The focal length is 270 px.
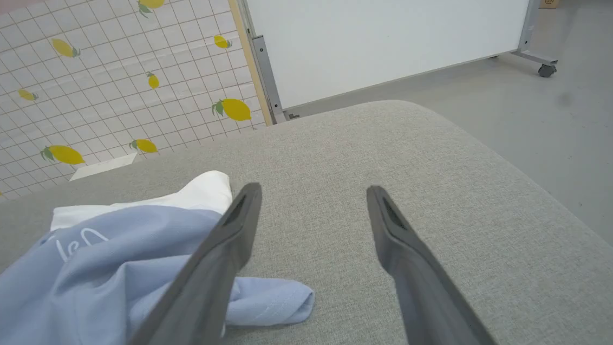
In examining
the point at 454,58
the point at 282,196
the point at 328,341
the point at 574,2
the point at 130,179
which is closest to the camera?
the point at 328,341

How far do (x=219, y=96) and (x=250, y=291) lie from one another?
773mm

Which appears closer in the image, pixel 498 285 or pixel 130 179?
pixel 498 285

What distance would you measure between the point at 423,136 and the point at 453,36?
39.32 inches

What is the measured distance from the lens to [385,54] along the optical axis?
107.1 centimetres

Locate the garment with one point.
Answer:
(93, 277)

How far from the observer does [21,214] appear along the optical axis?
0.360 m

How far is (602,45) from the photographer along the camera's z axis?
121.5 centimetres

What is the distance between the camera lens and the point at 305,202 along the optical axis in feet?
0.929

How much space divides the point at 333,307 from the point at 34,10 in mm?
965

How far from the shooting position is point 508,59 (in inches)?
50.56

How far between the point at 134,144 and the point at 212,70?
380mm

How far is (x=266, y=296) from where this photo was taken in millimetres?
189

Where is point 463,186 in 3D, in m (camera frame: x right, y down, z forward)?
(0.166, 0.014, 0.280)

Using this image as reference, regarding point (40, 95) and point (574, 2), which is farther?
point (574, 2)

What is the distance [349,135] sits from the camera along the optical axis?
37.8 cm

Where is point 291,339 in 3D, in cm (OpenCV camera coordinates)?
(-1.0, 11.6, 18.6)

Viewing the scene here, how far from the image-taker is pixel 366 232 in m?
0.246
